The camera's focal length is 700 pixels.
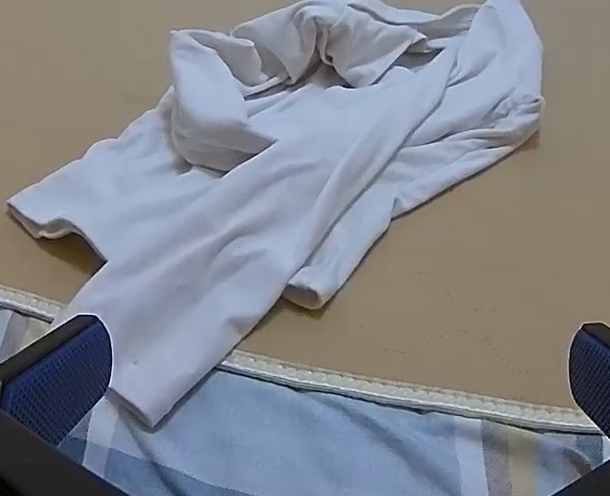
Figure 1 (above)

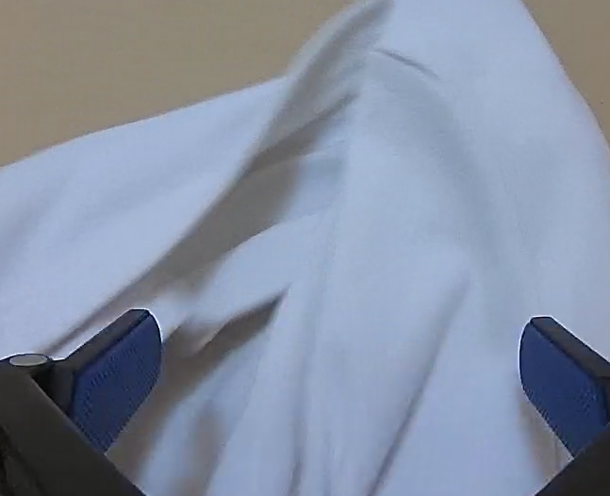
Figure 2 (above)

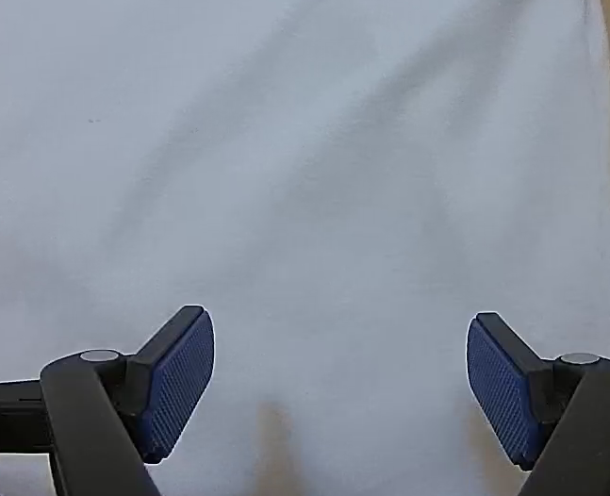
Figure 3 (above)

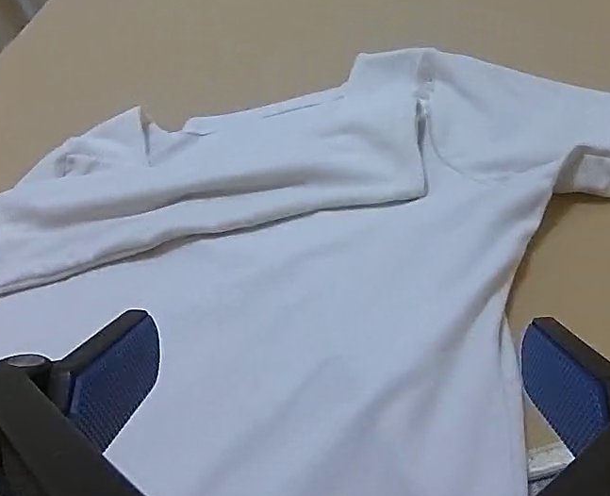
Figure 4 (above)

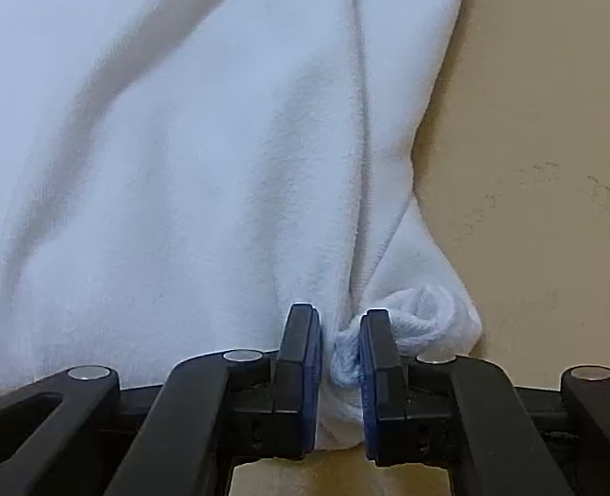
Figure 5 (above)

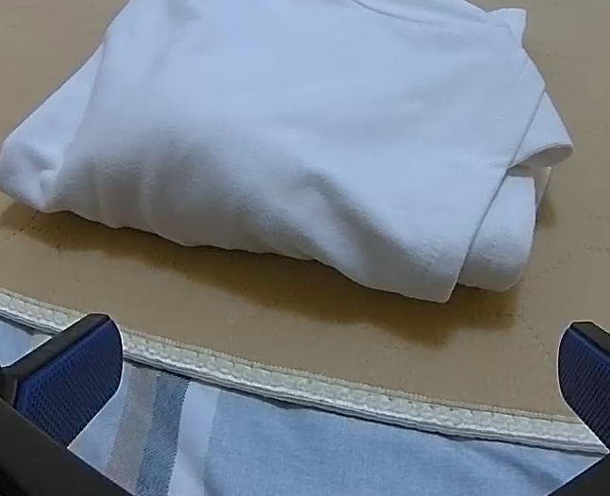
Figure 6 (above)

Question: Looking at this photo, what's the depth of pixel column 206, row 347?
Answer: About 0.321 meters.

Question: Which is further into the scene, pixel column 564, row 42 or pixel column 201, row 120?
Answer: Pixel column 564, row 42 lies farther out.

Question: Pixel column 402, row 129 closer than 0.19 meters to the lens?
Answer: no

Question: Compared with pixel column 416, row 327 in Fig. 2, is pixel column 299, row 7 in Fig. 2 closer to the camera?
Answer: no

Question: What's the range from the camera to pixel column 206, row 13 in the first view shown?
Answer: Pixel column 206, row 13 in the first view shown sits about 0.758 meters away.

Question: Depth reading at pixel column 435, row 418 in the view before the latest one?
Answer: Maybe 0.096 meters.

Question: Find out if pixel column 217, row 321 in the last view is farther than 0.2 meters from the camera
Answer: yes

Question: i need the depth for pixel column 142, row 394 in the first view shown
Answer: About 0.389 meters.

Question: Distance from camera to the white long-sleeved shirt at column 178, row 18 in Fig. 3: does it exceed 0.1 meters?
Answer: yes

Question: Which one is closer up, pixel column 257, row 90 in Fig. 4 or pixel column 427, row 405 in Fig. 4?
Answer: It's pixel column 427, row 405 in Fig. 4.

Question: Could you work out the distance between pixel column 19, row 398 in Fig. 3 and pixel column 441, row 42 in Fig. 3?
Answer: It comes to 0.156 meters.

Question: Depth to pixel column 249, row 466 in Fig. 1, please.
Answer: 0.370 meters or so.

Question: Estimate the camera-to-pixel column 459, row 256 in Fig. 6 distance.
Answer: Pixel column 459, row 256 in Fig. 6 sits about 0.272 meters away.

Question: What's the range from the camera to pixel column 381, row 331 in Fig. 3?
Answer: 0.186 meters, roughly.

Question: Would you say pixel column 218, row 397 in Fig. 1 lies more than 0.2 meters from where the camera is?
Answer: yes

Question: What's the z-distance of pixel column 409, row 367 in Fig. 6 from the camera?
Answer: I'd estimate 0.305 meters.

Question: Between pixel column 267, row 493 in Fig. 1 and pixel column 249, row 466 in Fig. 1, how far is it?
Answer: That's roughly 0.020 meters.

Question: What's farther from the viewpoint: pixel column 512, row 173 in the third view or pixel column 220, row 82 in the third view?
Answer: It's pixel column 220, row 82 in the third view.

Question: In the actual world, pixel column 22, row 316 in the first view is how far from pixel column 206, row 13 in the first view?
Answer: My estimate is 0.454 meters.

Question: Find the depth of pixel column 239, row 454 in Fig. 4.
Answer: I'd estimate 0.348 meters.

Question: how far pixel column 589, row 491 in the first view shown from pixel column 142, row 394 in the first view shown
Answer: About 0.351 meters.

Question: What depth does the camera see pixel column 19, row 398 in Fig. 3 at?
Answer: 0.089 meters from the camera.

